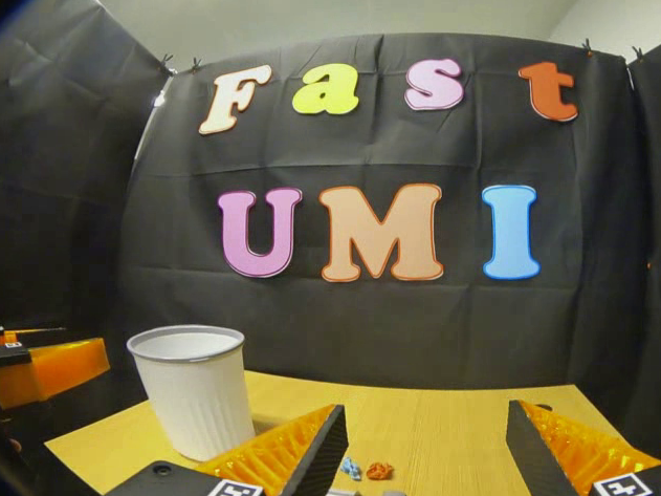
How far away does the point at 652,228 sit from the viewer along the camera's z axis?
66.8 cm

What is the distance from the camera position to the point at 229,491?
0.067 m

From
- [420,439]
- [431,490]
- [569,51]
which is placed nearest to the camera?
[431,490]

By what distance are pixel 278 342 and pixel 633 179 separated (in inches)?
47.26

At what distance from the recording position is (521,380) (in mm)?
783

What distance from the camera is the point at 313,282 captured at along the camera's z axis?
97.7 centimetres

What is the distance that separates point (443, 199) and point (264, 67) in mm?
857

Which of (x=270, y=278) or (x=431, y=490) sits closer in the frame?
(x=431, y=490)

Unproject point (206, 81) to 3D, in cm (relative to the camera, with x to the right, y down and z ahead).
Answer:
(-53.9, -75.7, 117.8)

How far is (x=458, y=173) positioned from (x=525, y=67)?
0.495 meters

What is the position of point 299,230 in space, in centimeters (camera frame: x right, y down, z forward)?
(-9.1, -6.0, 99.9)

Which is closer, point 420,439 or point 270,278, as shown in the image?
point 420,439

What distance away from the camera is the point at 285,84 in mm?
1066

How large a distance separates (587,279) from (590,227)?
0.550ft

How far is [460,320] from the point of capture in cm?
84.9

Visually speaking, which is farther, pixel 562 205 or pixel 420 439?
pixel 562 205

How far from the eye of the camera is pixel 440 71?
91.2 cm

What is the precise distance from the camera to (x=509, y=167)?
83.6 centimetres

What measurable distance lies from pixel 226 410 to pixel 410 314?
1.882 feet

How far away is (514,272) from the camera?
813 mm

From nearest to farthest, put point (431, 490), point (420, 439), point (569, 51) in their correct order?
point (431, 490) → point (420, 439) → point (569, 51)

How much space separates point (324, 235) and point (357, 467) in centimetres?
68.1

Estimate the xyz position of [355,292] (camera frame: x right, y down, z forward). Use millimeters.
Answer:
(68, 135, 938)
